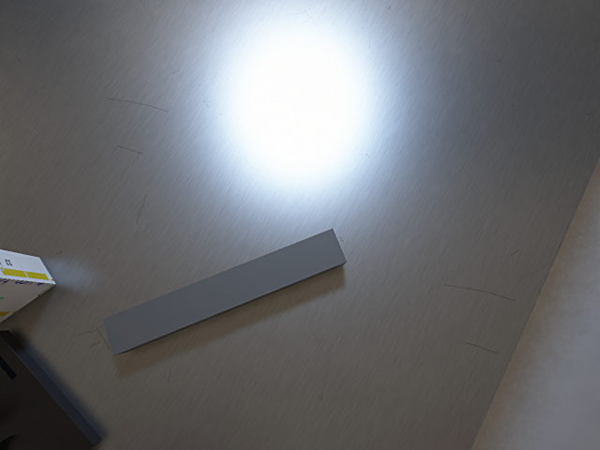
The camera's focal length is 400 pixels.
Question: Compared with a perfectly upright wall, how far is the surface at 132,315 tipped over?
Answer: Approximately 90 deg

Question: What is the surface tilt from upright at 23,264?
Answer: Approximately 0 deg

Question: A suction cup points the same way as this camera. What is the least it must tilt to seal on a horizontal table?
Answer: Approximately 12 deg

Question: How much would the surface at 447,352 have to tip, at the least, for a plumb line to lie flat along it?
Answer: Approximately 90 deg

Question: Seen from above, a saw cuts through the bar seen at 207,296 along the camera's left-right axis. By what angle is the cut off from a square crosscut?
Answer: Approximately 68 deg

